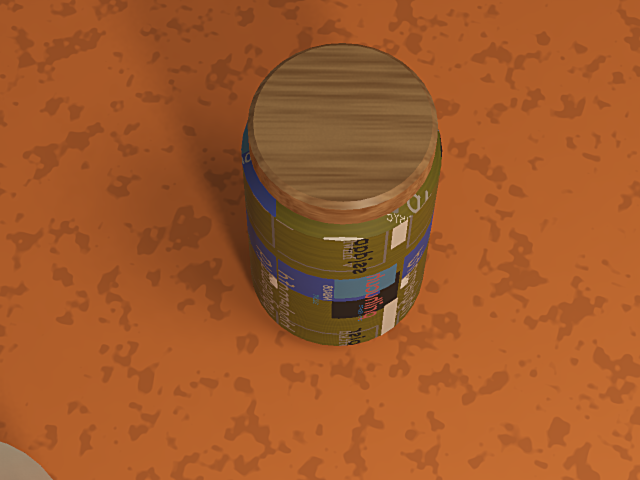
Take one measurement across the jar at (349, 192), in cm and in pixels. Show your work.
Physical span ≈ 6.8 cm
Endpoints: (245, 201), (437, 186)
Span in pixels = √((437 - 245)² + (201 - 186)²) = 193 px
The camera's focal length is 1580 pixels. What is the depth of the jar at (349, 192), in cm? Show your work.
Depth = focal length × physical span / span in pixels = 1580 × 6.8 / 193 = 55.7 cm
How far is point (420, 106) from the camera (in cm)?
53.6
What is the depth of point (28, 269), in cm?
64.5
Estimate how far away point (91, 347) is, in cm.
63.1
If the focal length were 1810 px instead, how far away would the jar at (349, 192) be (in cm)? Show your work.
Depth = focal length × physical span / span in pixels = 1810 × 6.8 / 193 = 63.8 cm
